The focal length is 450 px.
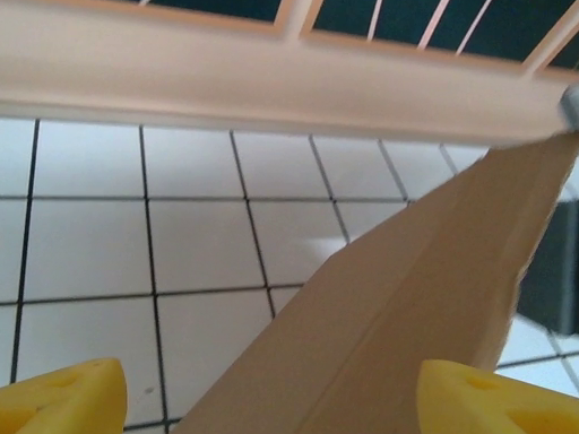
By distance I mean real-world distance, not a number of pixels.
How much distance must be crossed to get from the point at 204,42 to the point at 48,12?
5.73 inches

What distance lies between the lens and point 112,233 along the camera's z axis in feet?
1.26

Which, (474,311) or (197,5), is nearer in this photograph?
(474,311)

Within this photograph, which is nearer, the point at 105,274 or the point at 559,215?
the point at 559,215

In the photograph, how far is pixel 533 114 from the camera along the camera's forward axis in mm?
694

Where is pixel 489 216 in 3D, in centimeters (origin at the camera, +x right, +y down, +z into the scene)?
(8.8, 0.0, 20.1)

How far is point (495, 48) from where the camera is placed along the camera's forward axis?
563 millimetres

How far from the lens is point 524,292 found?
20.5 cm

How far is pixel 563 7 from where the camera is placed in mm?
539

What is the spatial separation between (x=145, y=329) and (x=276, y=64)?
317mm

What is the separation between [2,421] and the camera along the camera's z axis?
0.227ft

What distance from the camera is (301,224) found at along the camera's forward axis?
46.1 cm

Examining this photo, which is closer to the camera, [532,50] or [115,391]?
[115,391]

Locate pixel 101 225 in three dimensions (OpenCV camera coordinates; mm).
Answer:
(-166, 8, 385)

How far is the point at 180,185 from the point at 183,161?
3.4cm

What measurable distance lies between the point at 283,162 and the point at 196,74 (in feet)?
0.44

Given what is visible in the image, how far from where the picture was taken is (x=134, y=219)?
399mm

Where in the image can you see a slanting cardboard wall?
(391, 329)
